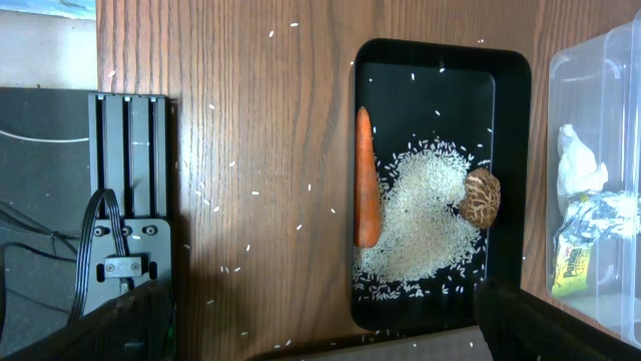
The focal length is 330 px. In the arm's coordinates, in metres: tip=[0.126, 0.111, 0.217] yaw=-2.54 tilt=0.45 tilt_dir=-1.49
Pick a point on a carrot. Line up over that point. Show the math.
Carrot: pixel (368, 204)
Spot straight below the gripper: (268, 199)
Gap right in the picture ≈ 0.090 m
Gap up in the picture ≈ -0.003 m
Picture right, in the arm's axes = (cos(yaw), sin(yaw)) = (cos(-2.54), sin(-2.54)) = (-0.824, -0.566)
Picture up, in the arm's axes = (-sin(yaw), cos(yaw)) = (0.566, -0.824)
Move = gap right × picture right + gap up × picture up = 0.090 × (-0.824, -0.566) + (-0.003) × (0.566, -0.824) = (-0.076, -0.048) m
New position = tip + move = (0.126, 0.111) + (-0.076, -0.048) = (0.050, 0.063) m
Length of the move = √((-0.076)² + (-0.048)²) = 0.090 m
Lined up before moving (within 0.02 m)? 0.090 ≥ 0.02, so no
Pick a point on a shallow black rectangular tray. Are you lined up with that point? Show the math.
Shallow black rectangular tray: pixel (477, 91)
Spot straight below the gripper: (268, 199)
Gap right in the picture ≈ 0.223 m
Gap up in the picture ≈ 0.113 m
Picture right, in the arm's axes = (cos(yaw), sin(yaw)) = (cos(-2.54), sin(-2.54)) = (-0.824, -0.566)
Picture up, in the arm's axes = (-sin(yaw), cos(yaw)) = (0.566, -0.824)
Move = gap right × picture right + gap up × picture up = 0.223 × (-0.824, -0.566) + 0.113 × (0.566, -0.824) = (-0.120, -0.219) m
New position = tip + move = (0.126, 0.111) + (-0.120, -0.219) = (0.006, -0.108) m
Length of the move = √((-0.120)² + (-0.219)²) = 0.250 m
Lined up (within 0.02 m)? 0.250 ≥ 0.02, so no
